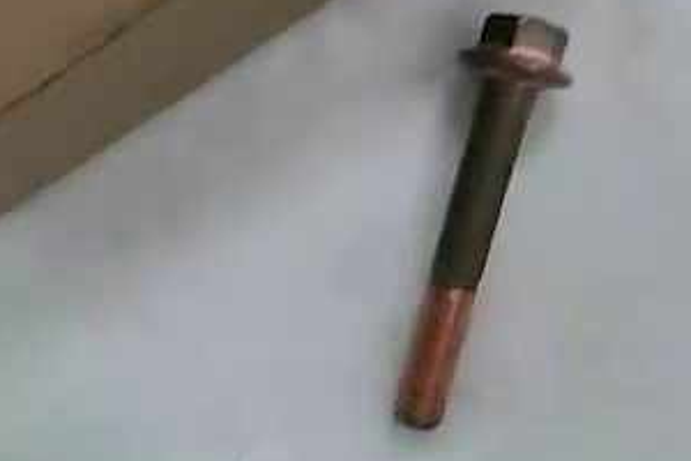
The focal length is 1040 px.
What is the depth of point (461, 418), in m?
0.203
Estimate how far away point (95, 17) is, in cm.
19.6
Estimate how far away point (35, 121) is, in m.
0.160
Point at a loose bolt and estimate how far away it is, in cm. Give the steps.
Position in the image: (484, 229)
Edge pixels: (405, 359), (536, 17)
Size in the image = √((536 - 405)² + (359 - 17)²) = 366 px
Actual size ≈ 6.6 cm
Distance from the camera = focal length · actual size / size in the image = 1040 · 6.6 / 366 = 18.8 cm
